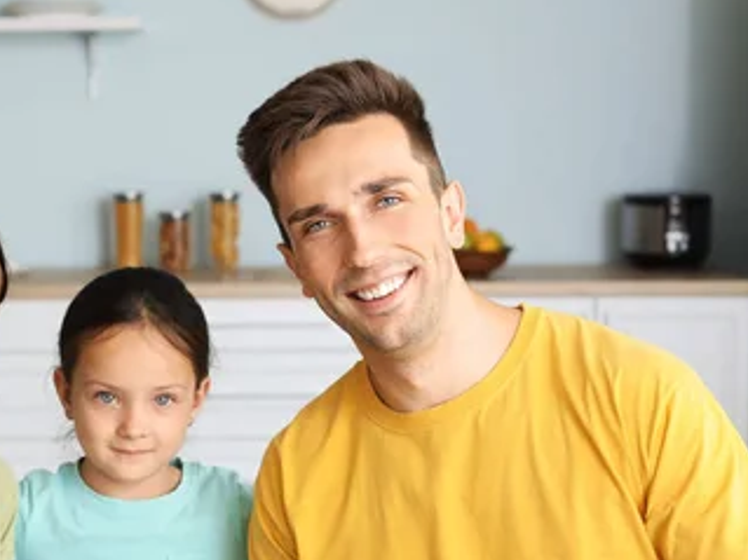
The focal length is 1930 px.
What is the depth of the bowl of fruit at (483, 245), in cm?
493.0
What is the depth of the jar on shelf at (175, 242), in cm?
517.6
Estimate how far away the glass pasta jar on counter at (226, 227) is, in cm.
519.1
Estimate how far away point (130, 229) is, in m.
5.207
